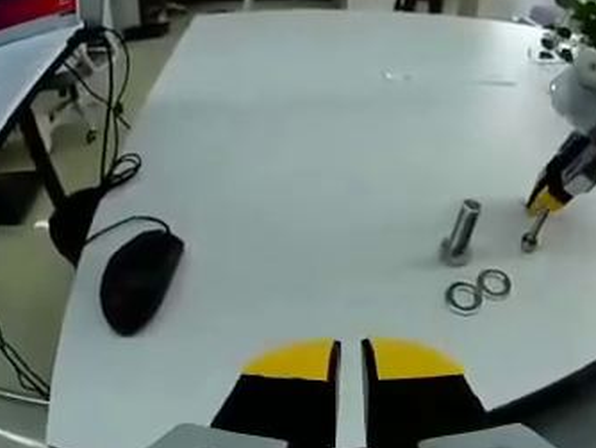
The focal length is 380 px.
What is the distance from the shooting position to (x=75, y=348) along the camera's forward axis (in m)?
0.283

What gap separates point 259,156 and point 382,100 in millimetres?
253

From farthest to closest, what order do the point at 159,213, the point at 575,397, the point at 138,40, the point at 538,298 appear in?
1. the point at 138,40
2. the point at 159,213
3. the point at 538,298
4. the point at 575,397

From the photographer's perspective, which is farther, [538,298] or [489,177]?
[489,177]

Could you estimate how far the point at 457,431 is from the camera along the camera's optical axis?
6.7cm

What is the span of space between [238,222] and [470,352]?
26.0 cm

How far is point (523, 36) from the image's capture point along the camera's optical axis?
1.007 m

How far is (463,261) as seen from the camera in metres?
0.349

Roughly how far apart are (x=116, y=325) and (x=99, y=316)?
3.2cm

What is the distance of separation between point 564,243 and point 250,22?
0.984m

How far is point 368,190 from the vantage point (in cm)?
43.3

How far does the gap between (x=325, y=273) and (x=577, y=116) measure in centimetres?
28.6

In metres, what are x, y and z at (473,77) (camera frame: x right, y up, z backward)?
(0.367, 0.303, -0.688)

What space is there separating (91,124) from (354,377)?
7.412 feet

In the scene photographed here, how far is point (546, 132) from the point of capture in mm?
530

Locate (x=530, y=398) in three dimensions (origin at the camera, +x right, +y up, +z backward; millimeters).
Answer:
(185, -154, -247)

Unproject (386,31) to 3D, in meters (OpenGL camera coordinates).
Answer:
(0.235, 0.524, -0.915)

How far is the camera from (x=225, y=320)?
0.314m

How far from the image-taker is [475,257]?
352 millimetres

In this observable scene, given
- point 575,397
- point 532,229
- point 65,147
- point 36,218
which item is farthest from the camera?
point 65,147

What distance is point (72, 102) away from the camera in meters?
1.866

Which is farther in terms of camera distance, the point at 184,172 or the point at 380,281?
the point at 184,172

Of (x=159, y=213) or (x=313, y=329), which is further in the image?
(x=159, y=213)
